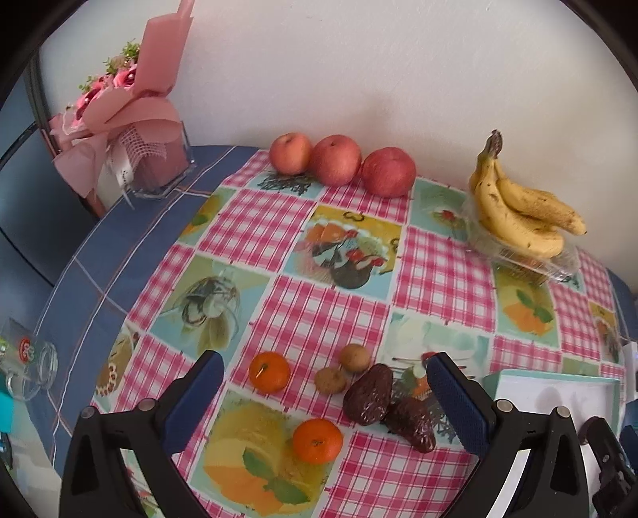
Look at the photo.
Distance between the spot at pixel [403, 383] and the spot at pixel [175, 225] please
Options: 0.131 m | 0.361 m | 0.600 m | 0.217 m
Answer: 0.361 m
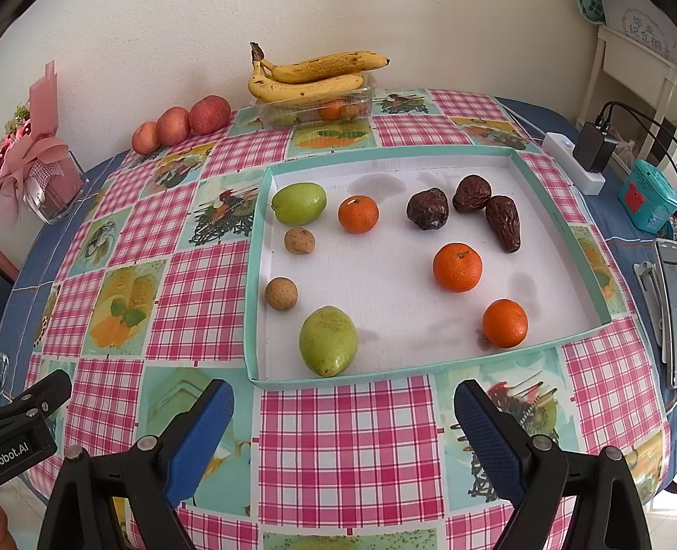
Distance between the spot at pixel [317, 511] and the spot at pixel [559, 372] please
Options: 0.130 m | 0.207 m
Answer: 0.207 m
